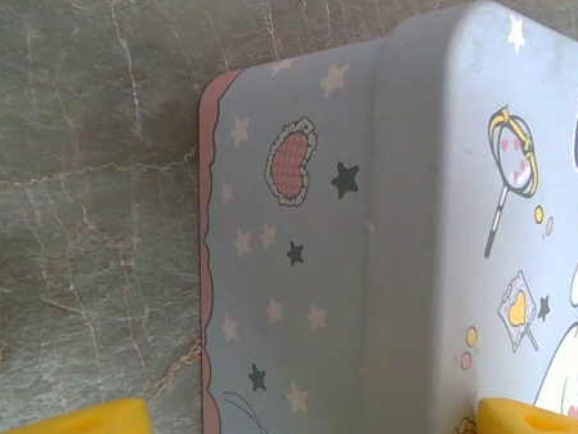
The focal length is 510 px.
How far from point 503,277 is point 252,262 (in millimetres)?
52

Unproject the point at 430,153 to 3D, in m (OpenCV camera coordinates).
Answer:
(0.021, -0.009, 0.075)

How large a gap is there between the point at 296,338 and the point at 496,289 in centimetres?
3.9

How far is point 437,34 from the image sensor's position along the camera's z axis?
0.075 meters

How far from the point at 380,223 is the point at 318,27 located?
9.6 centimetres

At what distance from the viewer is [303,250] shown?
0.322 feet

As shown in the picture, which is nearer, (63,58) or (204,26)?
(63,58)

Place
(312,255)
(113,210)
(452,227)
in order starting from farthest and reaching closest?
(113,210)
(312,255)
(452,227)

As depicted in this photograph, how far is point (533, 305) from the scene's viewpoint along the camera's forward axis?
0.095 m

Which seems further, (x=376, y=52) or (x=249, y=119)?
(x=249, y=119)

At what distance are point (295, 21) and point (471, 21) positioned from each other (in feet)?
0.280

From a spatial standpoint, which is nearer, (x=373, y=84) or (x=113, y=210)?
(x=373, y=84)

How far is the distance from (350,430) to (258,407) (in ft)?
0.100

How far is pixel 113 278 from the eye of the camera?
12.0 centimetres

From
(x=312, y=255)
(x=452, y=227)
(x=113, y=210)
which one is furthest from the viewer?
(x=113, y=210)

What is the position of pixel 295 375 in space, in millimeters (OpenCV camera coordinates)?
(1, 32, 102)

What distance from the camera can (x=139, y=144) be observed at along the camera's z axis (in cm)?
12.2

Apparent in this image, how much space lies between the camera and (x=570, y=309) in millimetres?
107

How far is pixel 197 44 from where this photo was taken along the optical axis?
0.428 feet

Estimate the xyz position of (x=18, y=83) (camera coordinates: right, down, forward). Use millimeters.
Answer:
(-55, -27, 104)

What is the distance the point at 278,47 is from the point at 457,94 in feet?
0.279

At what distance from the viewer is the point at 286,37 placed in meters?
0.150

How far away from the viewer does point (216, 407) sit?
0.430ft
